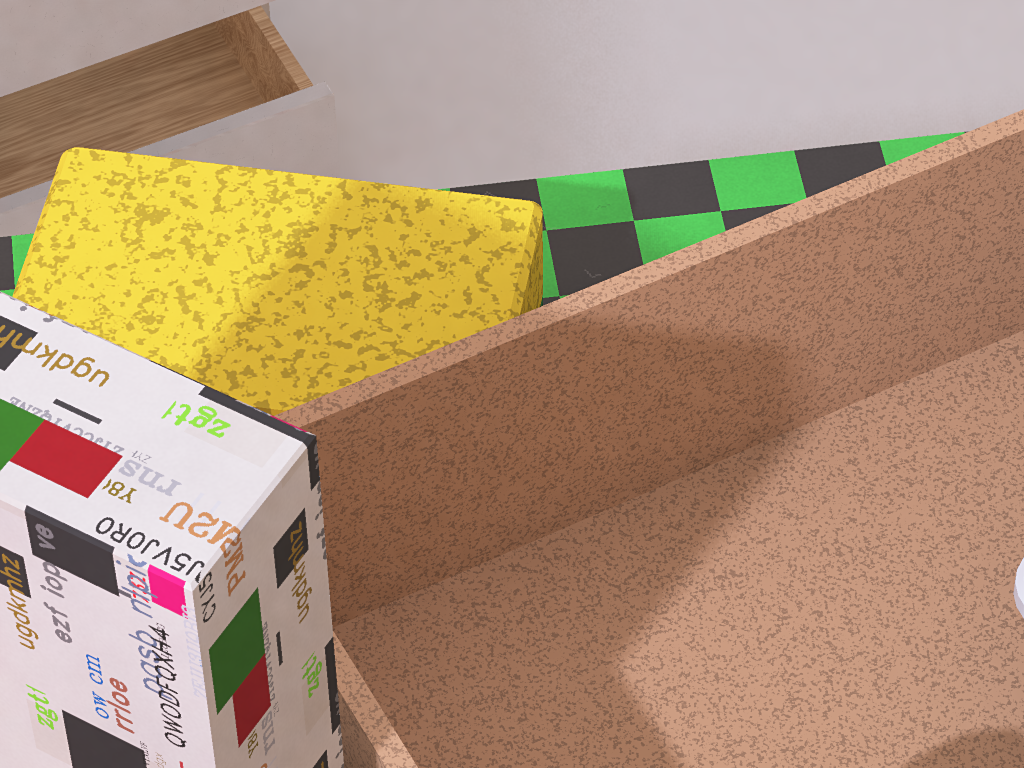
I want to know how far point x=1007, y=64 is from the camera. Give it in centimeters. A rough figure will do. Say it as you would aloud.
two hundred eight centimetres
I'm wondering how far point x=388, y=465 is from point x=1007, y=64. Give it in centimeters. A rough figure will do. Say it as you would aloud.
one hundred thirty-eight centimetres
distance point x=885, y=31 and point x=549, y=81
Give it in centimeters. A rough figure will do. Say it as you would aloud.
twenty centimetres
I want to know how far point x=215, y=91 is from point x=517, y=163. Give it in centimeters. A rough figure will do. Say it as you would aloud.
eighteen centimetres
